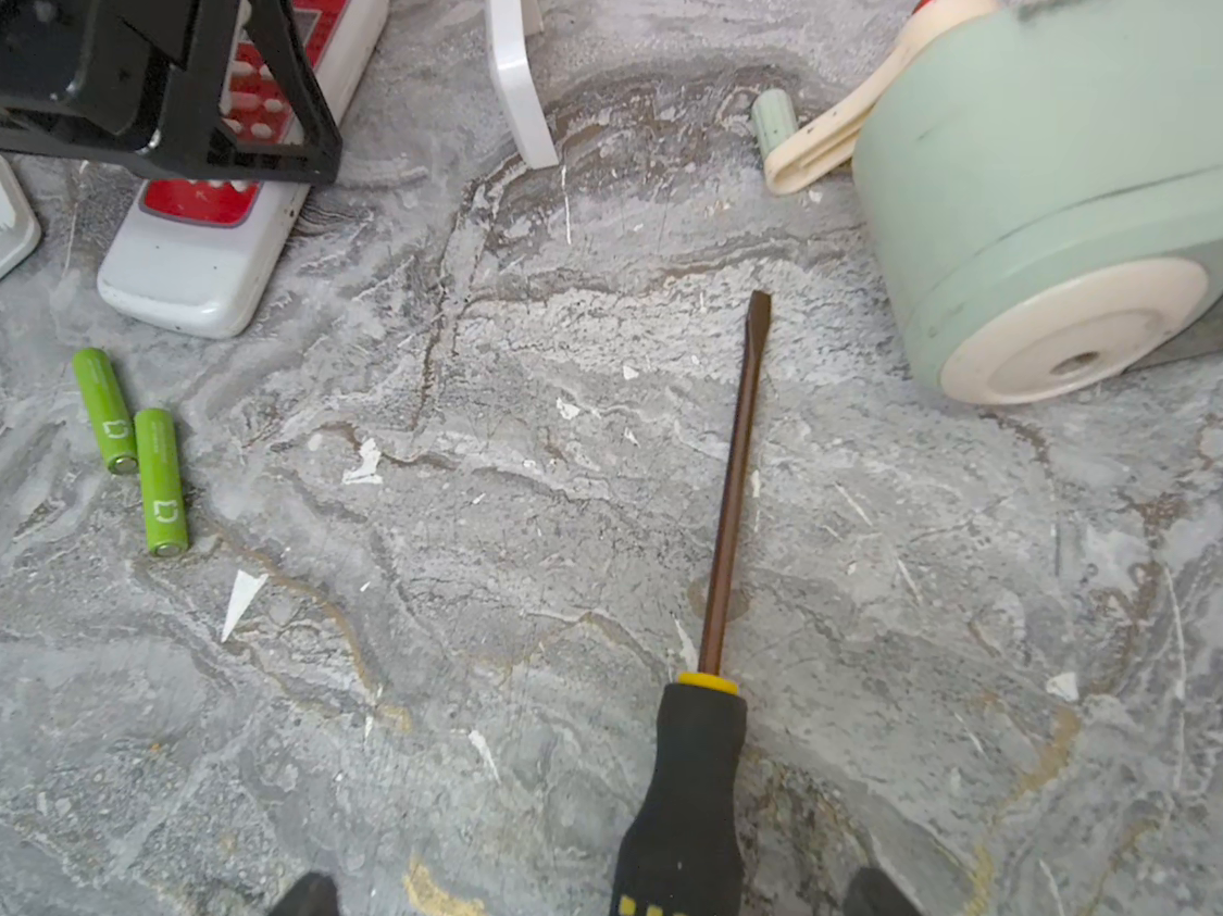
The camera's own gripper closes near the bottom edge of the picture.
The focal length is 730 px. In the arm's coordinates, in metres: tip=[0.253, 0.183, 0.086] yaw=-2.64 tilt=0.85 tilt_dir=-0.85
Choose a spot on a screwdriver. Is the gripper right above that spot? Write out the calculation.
Screwdriver: at (678, 874)
Spot straight below the gripper: (642, 868)
Offset right in the picture ≈ 0.007 m
Offset up in the picture ≈ -0.002 m
Picture right, in the arm's axes = (cos(yaw), sin(yaw)) = (cos(-2.64), sin(-2.64)) = (-0.877, -0.481)
Picture up, in the arm's axes = (-sin(yaw), cos(yaw)) = (0.481, -0.877)
Move = offset right · picture right + offset up · picture up = 0.007 · (-0.877, -0.481) + (-0.002) · (0.481, -0.877) = (-0.007, -0.002) m
Goal = tip + move = (0.253, 0.183) + (-0.007, -0.002) = (0.246, 0.181) m
Distance to move = √((-0.007)² + (-0.002)²) = 0.007 m
Lined up (within 0.02 m)? 0.007 < 0.02, so yes
